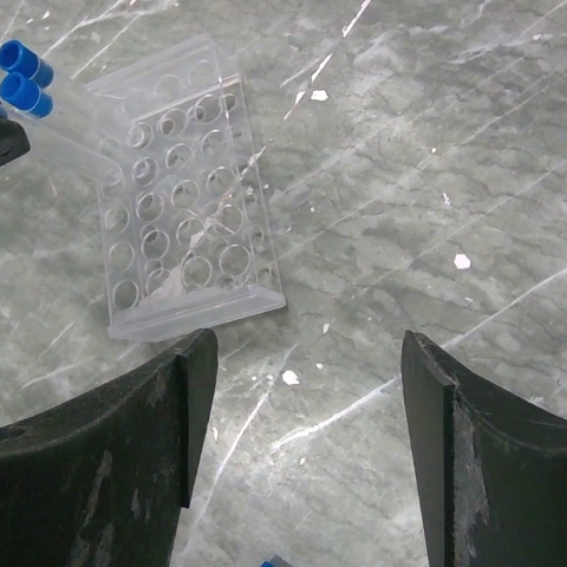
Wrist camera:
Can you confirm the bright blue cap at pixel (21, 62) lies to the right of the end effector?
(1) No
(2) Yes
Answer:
1
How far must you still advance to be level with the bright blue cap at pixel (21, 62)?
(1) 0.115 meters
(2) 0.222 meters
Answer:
1
